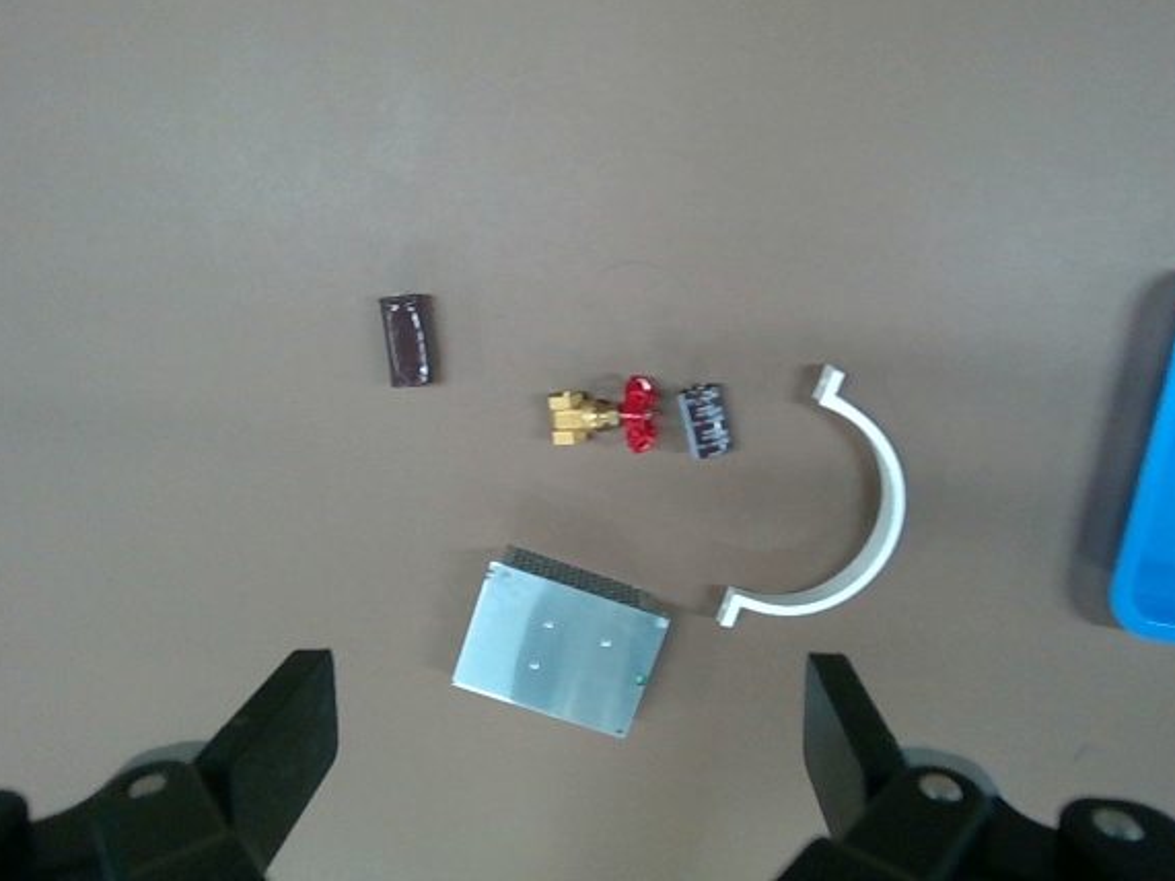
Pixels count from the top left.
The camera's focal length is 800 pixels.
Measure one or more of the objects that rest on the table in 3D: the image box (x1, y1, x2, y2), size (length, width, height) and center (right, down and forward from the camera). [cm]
black terminal block: [379, 294, 438, 387], [6.1, 3.1, 1.9], [-12.1, -6.9, 55.1] cm

